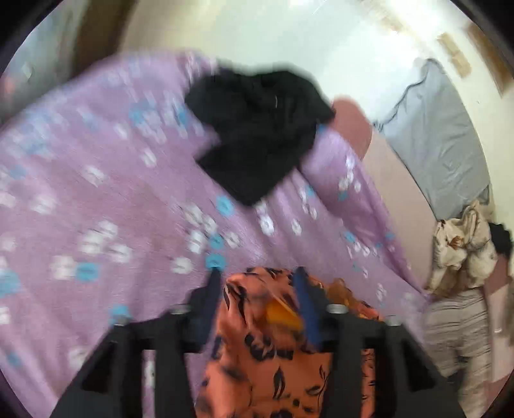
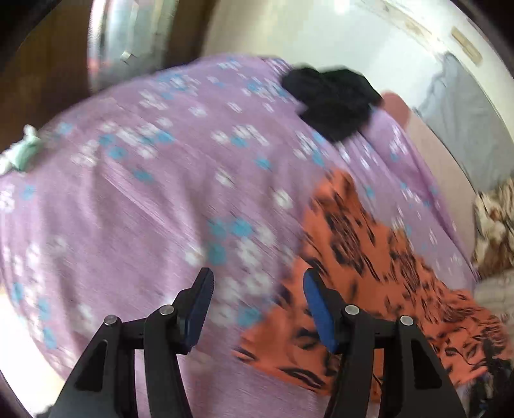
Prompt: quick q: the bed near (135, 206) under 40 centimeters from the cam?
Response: Yes.

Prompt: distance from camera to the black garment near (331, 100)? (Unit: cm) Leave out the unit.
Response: 38.7

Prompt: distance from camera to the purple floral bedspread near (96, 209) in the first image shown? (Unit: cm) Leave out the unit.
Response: 16.7

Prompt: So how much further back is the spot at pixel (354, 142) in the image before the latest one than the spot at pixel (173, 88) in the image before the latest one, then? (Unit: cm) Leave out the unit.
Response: 6.9

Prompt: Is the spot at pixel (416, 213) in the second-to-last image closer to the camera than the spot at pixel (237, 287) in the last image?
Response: No.

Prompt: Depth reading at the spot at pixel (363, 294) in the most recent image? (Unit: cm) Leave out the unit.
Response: 20.0

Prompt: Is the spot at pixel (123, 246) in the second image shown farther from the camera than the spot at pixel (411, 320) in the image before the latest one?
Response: No.

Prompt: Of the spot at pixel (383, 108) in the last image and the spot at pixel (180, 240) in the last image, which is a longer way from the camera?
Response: spot at pixel (383, 108) in the last image

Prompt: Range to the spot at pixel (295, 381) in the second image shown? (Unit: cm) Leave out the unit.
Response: 12.3

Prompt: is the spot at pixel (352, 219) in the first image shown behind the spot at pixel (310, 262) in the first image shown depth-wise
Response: Yes.

